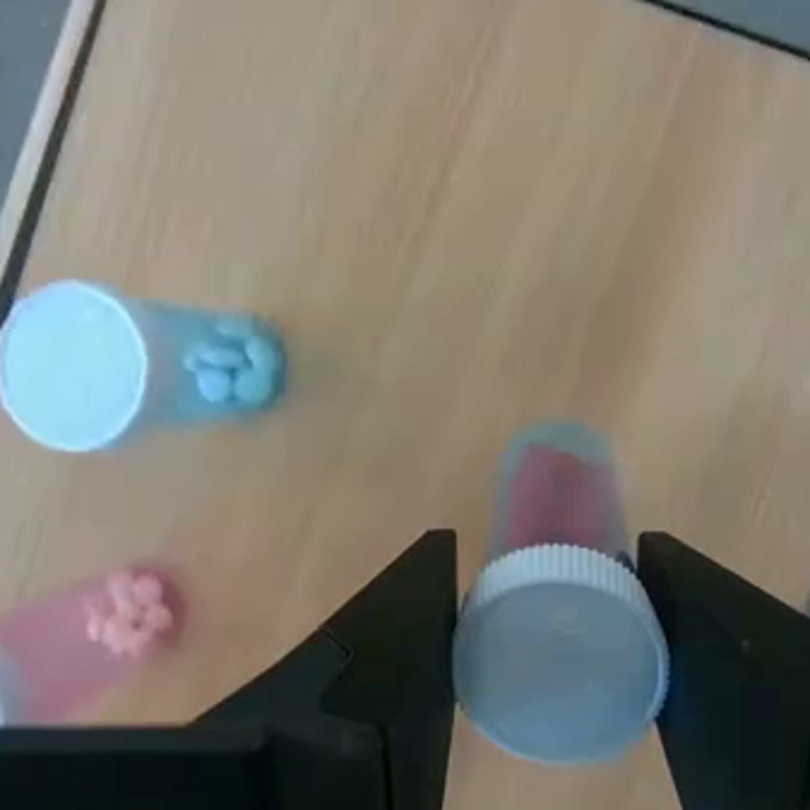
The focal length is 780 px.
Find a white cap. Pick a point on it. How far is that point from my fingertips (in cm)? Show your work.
Where the fingertips would meet: at (550, 566), depth ≈ 11.0 cm
White cap: at (558, 635), depth ≈ 8.9 cm
Ahead = object depth - fingertip depth = 8.9 - 11.0 = -2.1 cm
Right of the fingertips ≈ -0.1 cm
Down from the fingertips ≈ 0.4 cm
Total distance = √(ahead² + right² + down²) = √((-2.1)² + (-0.1)² + 0.4²) = 2.1 cm
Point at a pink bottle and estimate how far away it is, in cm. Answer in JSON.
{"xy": [8, 674], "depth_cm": 13.1}
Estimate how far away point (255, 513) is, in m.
0.182
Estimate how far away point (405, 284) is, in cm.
17.3
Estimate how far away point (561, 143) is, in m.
0.166
